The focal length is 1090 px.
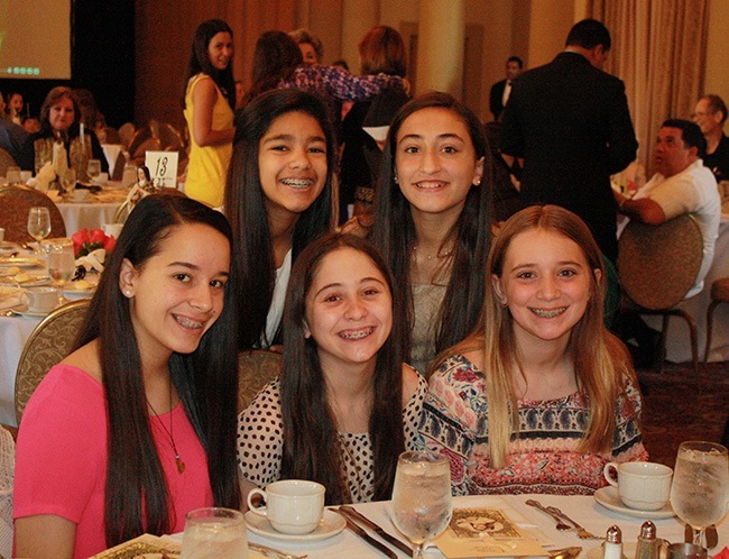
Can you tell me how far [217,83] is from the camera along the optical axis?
6.14 meters

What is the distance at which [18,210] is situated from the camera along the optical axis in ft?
17.4

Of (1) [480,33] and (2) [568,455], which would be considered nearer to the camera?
(2) [568,455]

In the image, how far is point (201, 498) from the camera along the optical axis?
84.4 inches

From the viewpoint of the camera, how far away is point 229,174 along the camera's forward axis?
10.4ft

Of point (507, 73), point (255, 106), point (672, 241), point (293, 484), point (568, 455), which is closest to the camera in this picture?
point (293, 484)

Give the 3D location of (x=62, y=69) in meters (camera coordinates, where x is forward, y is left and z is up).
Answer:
(14.11, 3.90, 2.71)

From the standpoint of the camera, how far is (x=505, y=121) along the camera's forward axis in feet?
19.0

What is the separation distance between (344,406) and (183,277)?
1.88 ft

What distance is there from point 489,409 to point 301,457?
17.4 inches

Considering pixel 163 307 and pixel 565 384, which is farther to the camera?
pixel 565 384

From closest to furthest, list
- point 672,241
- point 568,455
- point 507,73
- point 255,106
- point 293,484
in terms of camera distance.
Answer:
point 293,484 < point 568,455 < point 255,106 < point 672,241 < point 507,73

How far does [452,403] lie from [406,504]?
90 cm

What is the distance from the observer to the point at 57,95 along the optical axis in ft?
25.8

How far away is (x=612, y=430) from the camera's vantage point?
251 centimetres

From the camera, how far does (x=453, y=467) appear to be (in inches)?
95.3

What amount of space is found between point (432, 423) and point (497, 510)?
1.83 feet

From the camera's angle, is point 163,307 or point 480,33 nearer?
point 163,307

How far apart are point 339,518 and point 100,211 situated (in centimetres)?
483

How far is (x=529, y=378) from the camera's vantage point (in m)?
2.55

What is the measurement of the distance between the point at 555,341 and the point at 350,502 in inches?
24.7

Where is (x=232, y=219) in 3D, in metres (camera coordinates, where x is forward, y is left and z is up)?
(3.14, 0.38, 0.17)

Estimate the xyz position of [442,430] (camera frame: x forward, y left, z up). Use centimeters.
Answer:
(248, -18, -34)
